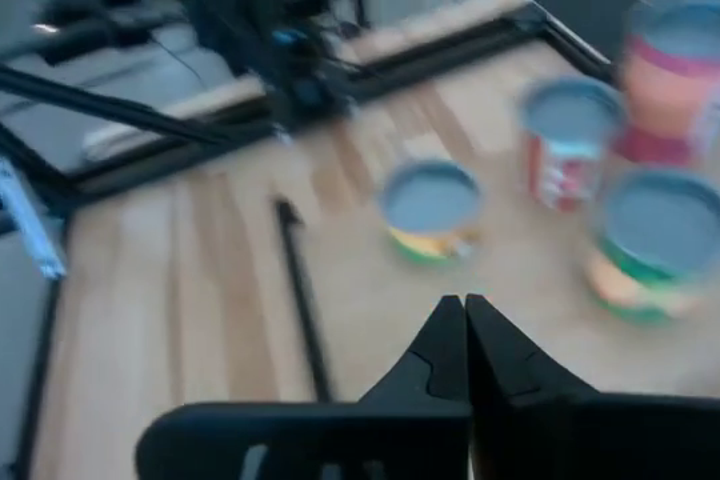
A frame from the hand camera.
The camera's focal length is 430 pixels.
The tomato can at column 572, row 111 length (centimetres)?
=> It's about 8.8 centimetres long.
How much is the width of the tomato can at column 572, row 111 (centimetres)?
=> Close to 5.0 centimetres.
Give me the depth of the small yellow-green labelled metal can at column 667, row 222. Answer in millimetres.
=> Depth: 215 millimetres.
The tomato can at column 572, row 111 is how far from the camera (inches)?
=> Looks like 10.9 inches.
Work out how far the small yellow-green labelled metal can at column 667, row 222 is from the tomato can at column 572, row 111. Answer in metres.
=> Around 0.100 metres.
